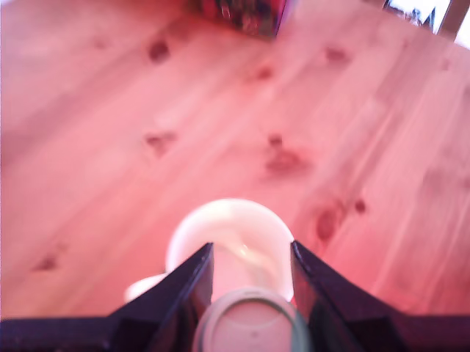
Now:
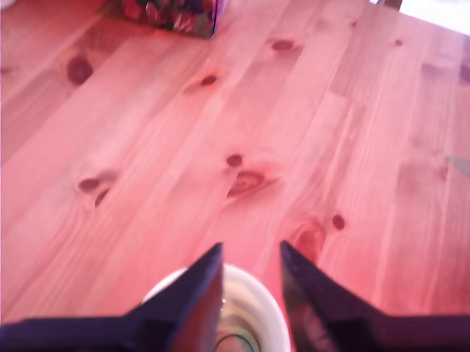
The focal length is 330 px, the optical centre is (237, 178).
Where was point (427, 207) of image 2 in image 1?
[446, 209]
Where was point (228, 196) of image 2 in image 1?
[265, 168]
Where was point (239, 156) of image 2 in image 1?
[280, 139]
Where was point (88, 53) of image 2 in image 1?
[168, 41]
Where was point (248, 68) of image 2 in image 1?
[301, 69]
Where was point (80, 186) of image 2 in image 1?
[146, 140]
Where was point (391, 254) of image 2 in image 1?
[404, 242]
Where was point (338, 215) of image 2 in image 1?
[361, 201]
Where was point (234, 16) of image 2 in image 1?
[296, 26]
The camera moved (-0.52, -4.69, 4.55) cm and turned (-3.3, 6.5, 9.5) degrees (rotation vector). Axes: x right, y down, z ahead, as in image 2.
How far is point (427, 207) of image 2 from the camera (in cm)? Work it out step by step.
Match in image 1: (446, 209)
Lens distortion: small
Corrected for the turn = (446, 209) rotated by (3.3, -6.5, -9.5) degrees = (397, 159)
Parallax in y = 159 - 207 = -48 px
Pixels from centre = 159 - 178 = -19 px
Depth = (focal length * move down - pixels from centre * move ahead) / parallax = (330 * (-4.69) - (-19) * 4.55) / (-48) = (-1547.7 - (-86.45)) / (-48) = -1461.25 / (-48) = 30.4 cm
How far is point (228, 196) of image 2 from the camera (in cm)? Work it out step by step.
Match in image 1: (265, 168)
Lens distortion: small
Corrected for the turn = (265, 168) rotated by (3.3, -6.5, -9.5) degrees = (224, 148)
Parallax in y = 148 - 196 = -48 px
Pixels from centre = 148 - 178 = -30 px
Depth = (focal length * move down - pixels from centre * move ahead) / parallax = (330 * (-4.69) - (-30) * 4.55) / (-48) = (-1547.7 - (-136.5)) / (-48) = -1411.2 / (-48) = 29.4 cm
